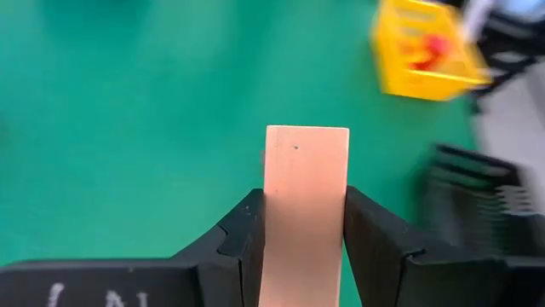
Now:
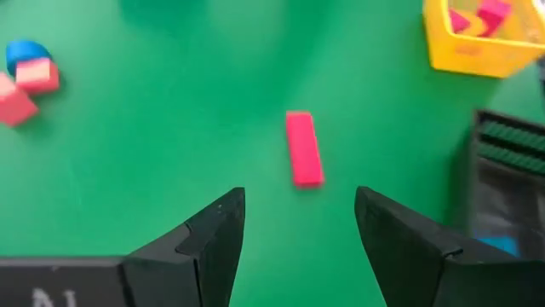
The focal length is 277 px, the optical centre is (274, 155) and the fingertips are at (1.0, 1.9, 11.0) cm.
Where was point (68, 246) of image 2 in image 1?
out of view
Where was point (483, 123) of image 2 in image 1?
[440, 153]
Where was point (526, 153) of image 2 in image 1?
[471, 175]
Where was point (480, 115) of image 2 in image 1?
[438, 147]
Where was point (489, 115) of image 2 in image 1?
[444, 147]
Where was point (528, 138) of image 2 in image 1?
[475, 165]
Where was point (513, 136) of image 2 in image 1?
[463, 163]
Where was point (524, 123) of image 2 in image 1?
[471, 154]
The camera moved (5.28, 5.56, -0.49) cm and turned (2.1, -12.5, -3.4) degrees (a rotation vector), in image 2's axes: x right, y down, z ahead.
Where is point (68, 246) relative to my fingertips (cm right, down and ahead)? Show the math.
Match in image 1: out of view, so can't triangulate
Depth ~ 22.2 cm
Right of the camera ~ -16.8 cm
Down from the camera ~ 7.3 cm
Offset = (right, down, depth) - fingertips = (-16.8, 7.3, 22.2) - (1.0, 1.9, 11.0) = (-17.8, 5.4, 11.2) cm
Would the fingertips close on that exact spot? no
